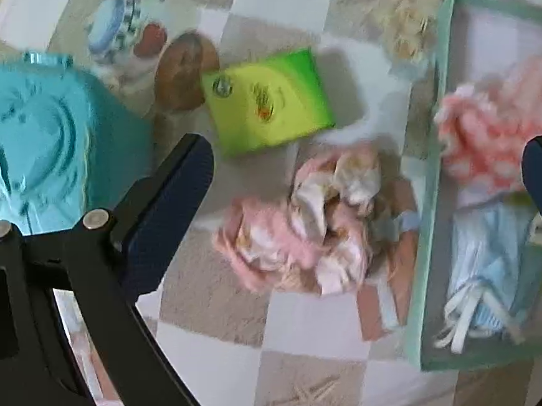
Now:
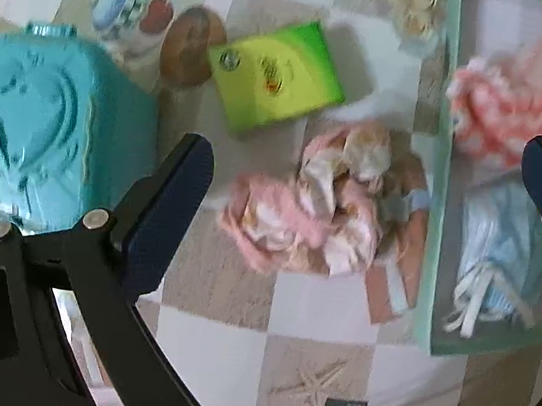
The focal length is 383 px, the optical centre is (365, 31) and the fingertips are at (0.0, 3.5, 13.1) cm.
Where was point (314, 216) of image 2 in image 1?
[306, 238]
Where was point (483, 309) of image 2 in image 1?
[473, 326]
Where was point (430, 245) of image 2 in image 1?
[420, 262]
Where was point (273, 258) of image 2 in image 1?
[266, 278]
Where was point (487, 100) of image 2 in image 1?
[475, 124]
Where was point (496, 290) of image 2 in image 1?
[485, 308]
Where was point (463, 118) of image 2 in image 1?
[451, 142]
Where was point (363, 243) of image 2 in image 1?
[354, 263]
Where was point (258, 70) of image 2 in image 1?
[250, 97]
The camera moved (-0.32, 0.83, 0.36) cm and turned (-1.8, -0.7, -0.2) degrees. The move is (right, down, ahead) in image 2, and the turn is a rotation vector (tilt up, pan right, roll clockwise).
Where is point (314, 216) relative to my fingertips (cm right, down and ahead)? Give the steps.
Match in image 1: (306, 238)
Lens distortion: too large to triangulate
Depth by eye ≈ 16.6 cm
Right of the camera ≈ -2.4 cm
Down from the camera ≈ 8.8 cm
From the fingertips = (right, down, depth) - fingertips = (-2.4, 8.8, 16.6) - (0.0, 3.5, 13.1) = (-2.4, 5.3, 3.5) cm
Is that point where the fingertips would close? no
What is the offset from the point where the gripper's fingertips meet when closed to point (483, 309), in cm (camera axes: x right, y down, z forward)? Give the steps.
Match in image 1: (473, 326)
Lens distortion: too large to triangulate
Depth by eye ≈ 17.1 cm
Right of the camera ≈ 6.9 cm
Down from the camera ≈ 16.1 cm
From the fingertips = (right, down, depth) - fingertips = (6.9, 16.1, 17.1) - (0.0, 3.5, 13.1) = (6.9, 12.6, 4.0) cm
Is that point where the fingertips would close? no
